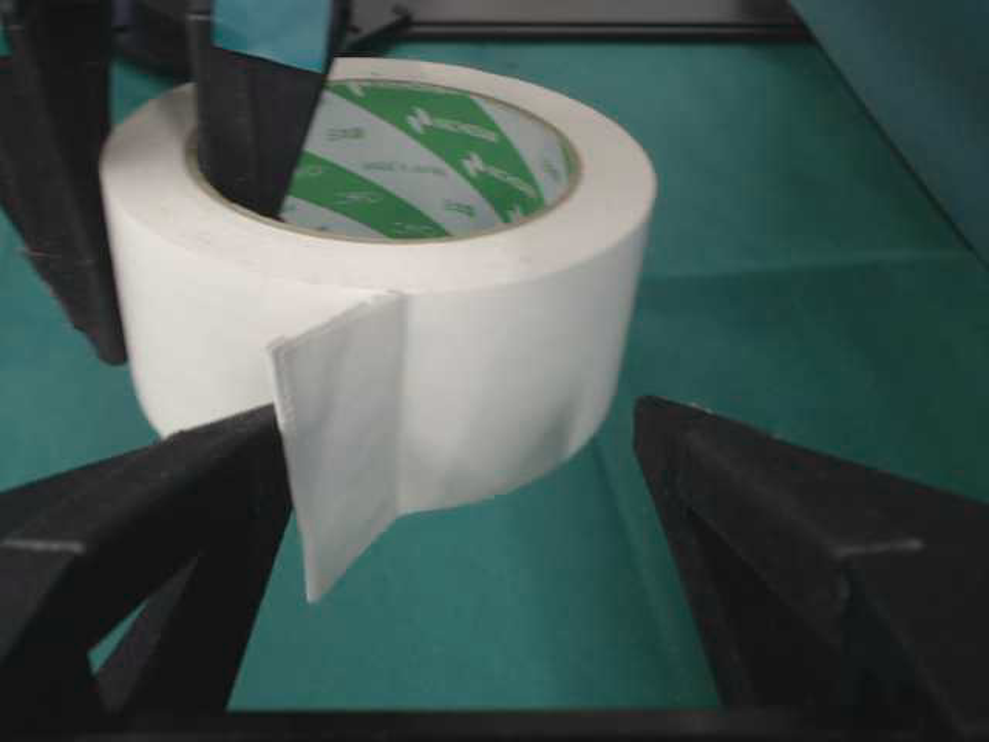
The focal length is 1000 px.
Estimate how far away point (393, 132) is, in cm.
23.0
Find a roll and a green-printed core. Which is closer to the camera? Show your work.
Roll: at (435, 367), depth ~ 15.8 cm
Green-printed core: at (413, 161), depth ~ 23.4 cm
Compare the depths: 15.8 < 23.4
Answer: roll
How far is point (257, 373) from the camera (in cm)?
16.2
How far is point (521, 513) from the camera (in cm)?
35.2
